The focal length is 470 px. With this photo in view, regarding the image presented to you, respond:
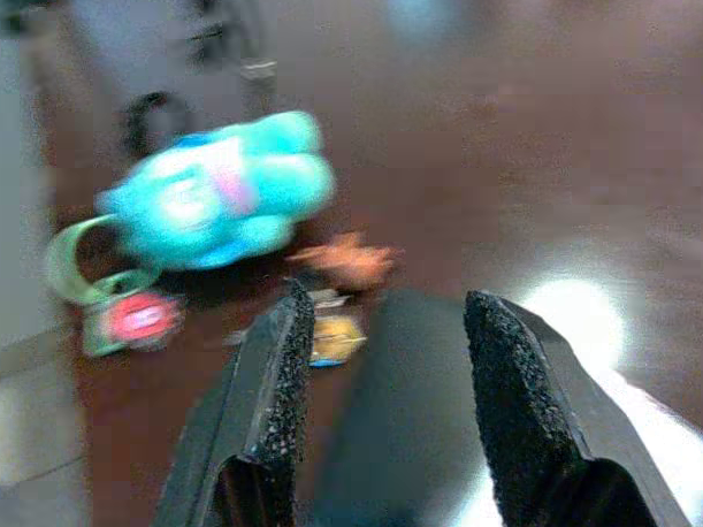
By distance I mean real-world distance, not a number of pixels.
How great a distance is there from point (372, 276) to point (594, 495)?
13.1 centimetres

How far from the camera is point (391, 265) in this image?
20.1 centimetres

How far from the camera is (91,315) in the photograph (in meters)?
0.201

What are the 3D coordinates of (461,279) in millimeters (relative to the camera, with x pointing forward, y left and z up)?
(192, -45, -6)

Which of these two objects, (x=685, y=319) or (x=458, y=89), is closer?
(x=685, y=319)

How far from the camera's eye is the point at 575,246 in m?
0.197

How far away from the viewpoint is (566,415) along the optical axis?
0.071m

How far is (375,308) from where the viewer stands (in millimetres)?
185

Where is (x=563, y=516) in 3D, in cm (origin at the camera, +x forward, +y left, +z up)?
(7.3, -3.3, -3.9)

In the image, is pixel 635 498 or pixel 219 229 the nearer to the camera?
pixel 635 498

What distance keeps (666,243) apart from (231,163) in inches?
7.25

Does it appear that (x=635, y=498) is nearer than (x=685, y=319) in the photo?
Yes

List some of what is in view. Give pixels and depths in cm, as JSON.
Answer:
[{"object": "wallet", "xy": [397, 421], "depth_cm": 15.1}, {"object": "plush", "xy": [219, 203], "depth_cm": 18.5}]

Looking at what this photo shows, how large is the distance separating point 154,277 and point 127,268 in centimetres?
1.8

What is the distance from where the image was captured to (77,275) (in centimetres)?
22.1

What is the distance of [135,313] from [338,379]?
0.312ft

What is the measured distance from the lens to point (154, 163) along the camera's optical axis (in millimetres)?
200

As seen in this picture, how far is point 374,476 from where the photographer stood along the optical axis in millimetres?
139
